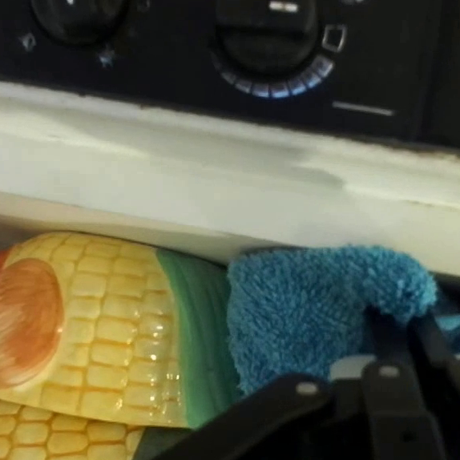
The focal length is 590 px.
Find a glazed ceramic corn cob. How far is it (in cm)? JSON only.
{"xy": [86, 331], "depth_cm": 20.7}
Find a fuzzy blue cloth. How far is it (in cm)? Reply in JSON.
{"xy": [303, 291], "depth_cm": 16.9}
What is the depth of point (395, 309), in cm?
16.1
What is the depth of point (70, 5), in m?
0.147
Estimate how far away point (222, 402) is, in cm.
21.4
